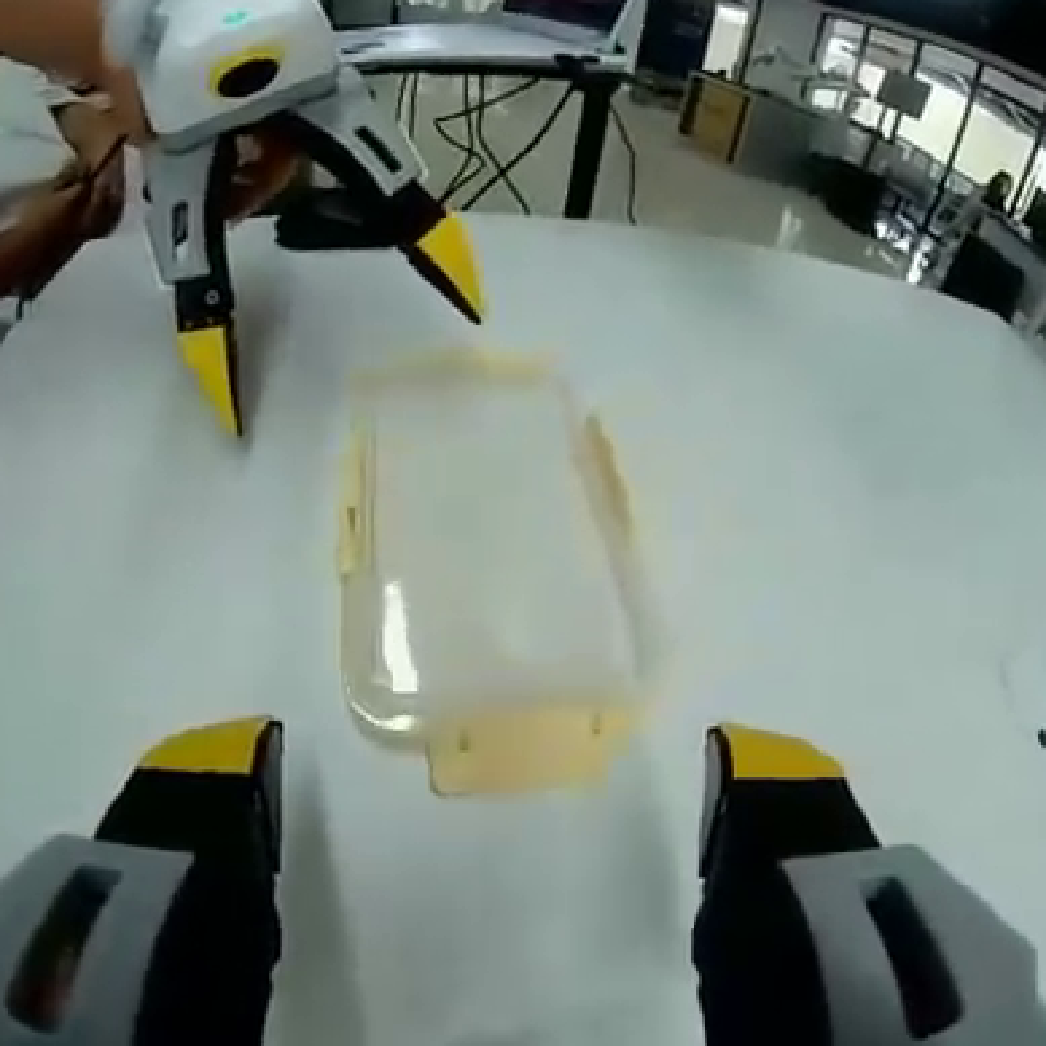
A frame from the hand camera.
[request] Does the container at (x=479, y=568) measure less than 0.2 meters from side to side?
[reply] Yes.
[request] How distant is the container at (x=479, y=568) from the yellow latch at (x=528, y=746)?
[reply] 7.0 centimeters.
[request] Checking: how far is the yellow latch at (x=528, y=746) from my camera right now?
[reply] 15.9 centimeters.
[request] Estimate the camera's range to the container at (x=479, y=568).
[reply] 20.7 centimeters.
